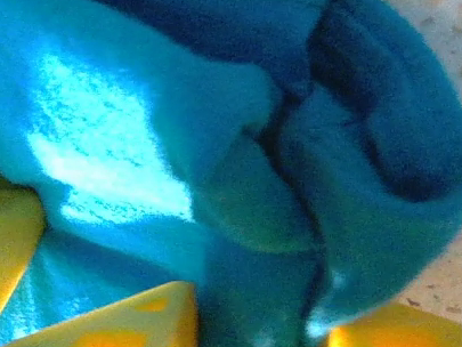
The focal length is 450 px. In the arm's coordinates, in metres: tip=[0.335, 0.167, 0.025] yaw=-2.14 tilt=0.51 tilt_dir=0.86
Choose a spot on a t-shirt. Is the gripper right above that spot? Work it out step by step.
T-shirt: pixel (370, 156)
Going straight down, the gripper lands at: (252, 304)
Error right in the picture ≈ 0.020 m
Error up in the picture ≈ 0.037 m
Picture right, in the arm's axes = (cos(yaw), sin(yaw)) = (cos(-2.14), sin(-2.14)) = (-0.539, -0.842)
Picture up, in the arm's axes = (-sin(yaw), cos(yaw)) = (0.842, -0.539)
Move = error right × picture right + error up × picture up = 0.020 × (-0.539, -0.842) + 0.037 × (0.842, -0.539) = (0.020, -0.037) m
New position = tip + move = (0.335, 0.167) + (0.020, -0.037) = (0.355, 0.130) m
Distance to move = √(0.020² + (-0.037)²) = 0.042 m
Lined up (within 0.02 m)? 0.042 ≥ 0.02, so no
